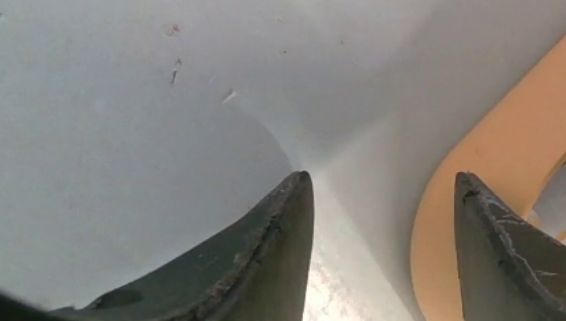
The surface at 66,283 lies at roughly 5.3 in from the camera.
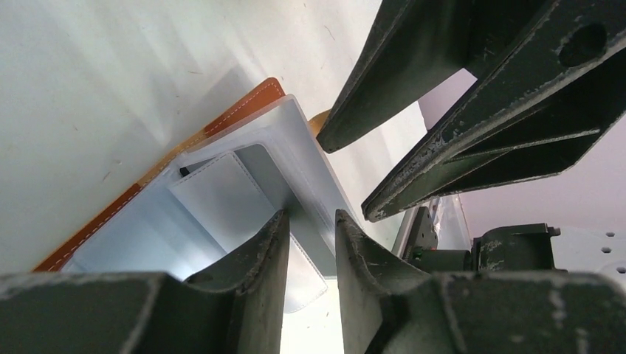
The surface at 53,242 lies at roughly 4.5 in from the camera.
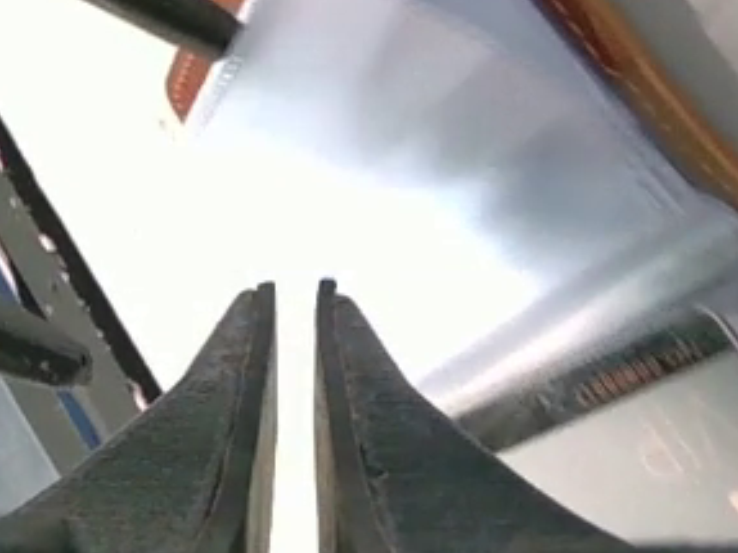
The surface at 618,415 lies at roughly 5.8 in from the camera.
